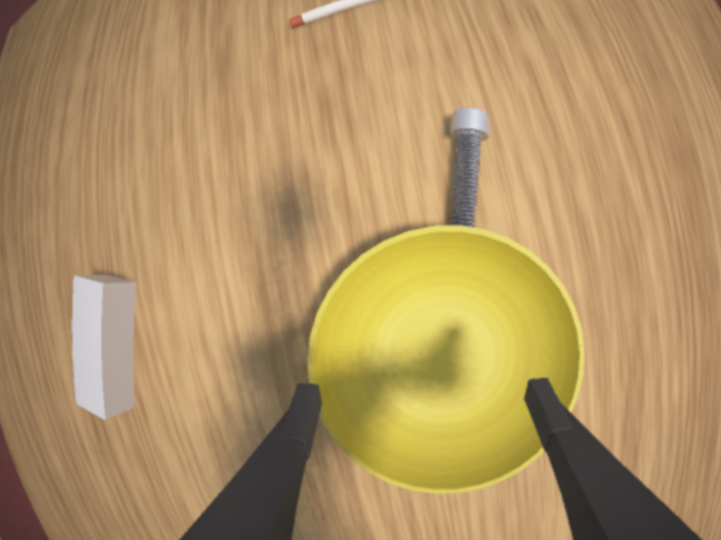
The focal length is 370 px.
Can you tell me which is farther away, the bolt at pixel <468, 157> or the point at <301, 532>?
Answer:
The point at <301, 532>
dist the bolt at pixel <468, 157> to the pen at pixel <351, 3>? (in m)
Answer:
0.162m
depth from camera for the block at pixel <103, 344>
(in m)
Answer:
0.239m
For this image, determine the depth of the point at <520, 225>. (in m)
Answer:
0.222m
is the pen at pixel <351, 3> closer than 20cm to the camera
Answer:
No
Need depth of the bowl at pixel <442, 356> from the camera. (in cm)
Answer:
22.6cm
